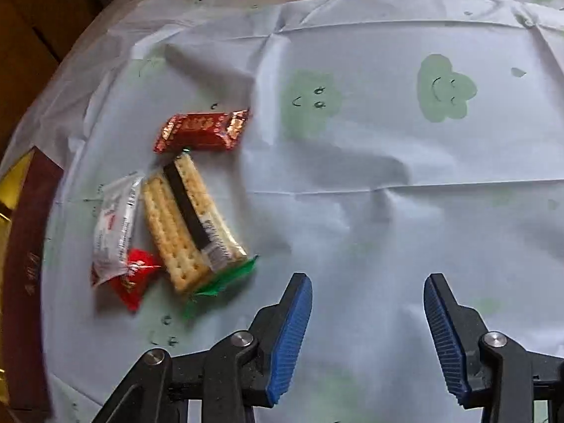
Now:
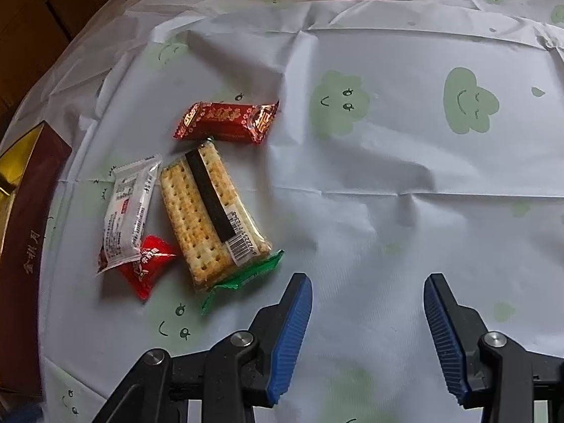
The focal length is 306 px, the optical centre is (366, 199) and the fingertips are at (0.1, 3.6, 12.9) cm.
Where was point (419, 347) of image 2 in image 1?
[400, 347]
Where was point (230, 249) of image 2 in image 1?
[206, 257]
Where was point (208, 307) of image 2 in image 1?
[190, 315]
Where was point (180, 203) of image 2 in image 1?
[160, 215]
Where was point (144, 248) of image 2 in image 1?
[130, 261]
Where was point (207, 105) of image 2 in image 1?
[183, 117]
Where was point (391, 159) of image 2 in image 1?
[364, 155]
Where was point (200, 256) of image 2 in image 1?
[180, 265]
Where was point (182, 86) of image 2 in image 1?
[161, 100]
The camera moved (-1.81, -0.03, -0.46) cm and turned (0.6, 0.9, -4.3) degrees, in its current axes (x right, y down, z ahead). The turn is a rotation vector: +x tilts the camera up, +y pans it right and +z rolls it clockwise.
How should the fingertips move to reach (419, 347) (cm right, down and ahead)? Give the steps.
In image 1: (400, 347)
Lens distortion: too large to triangulate
Depth ≈ 14.3 cm
Right of the camera ≈ 2.8 cm
Down from the camera ≈ 7.7 cm
Offset = (right, down, depth) - fingertips = (2.8, 7.7, 14.3) - (0.1, 3.6, 12.9) = (2.7, 4.1, 1.4) cm
If I closed now, would that point be between the fingertips? no
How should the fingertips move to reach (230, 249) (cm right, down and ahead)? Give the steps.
In image 1: (206, 257)
Lens distortion: too large to triangulate
Depth ≈ 15.3 cm
Right of the camera ≈ -7.4 cm
Down from the camera ≈ 2.8 cm
Offset = (right, down, depth) - fingertips = (-7.4, 2.8, 15.3) - (0.1, 3.6, 12.9) = (-7.5, -0.8, 2.4) cm
If I closed now, would that point be between the fingertips? no
